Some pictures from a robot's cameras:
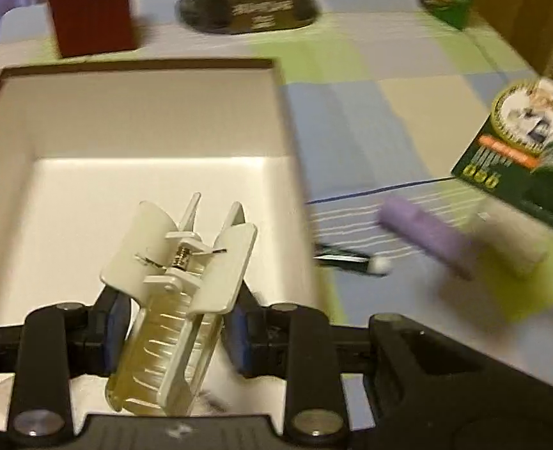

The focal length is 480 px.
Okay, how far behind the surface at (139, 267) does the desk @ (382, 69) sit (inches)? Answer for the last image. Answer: Approx. 18.2 in.
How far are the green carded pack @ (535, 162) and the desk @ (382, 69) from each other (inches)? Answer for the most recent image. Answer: Approx. 15.4 in.
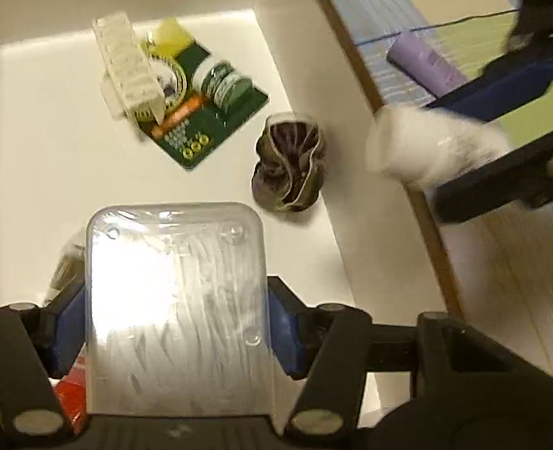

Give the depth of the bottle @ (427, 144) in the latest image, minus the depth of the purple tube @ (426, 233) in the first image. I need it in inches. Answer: -11.0 in.
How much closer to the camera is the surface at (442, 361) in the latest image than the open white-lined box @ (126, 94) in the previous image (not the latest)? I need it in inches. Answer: 12.1 in.
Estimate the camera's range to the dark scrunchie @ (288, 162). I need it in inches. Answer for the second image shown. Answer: Approx. 11.1 in.
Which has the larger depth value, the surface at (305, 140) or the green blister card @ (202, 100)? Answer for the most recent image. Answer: The green blister card @ (202, 100).
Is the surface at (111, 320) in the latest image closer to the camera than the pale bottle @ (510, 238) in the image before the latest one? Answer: Yes.
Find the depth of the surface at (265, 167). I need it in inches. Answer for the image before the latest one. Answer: Approx. 18.3 in.
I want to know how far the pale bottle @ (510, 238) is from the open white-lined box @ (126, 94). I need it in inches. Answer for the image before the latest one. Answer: Approx. 14.9 in.
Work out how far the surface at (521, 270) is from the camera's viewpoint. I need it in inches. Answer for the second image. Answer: Approx. 13.3 in.
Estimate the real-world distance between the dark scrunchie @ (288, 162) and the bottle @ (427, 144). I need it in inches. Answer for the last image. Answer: Approx. 5.9 in.
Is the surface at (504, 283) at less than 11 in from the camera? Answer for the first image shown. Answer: No.
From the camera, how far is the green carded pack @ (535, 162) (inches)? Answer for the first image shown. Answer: Approx. 9.5 in.
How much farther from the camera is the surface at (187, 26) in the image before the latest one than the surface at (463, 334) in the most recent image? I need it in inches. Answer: 20.6 in.
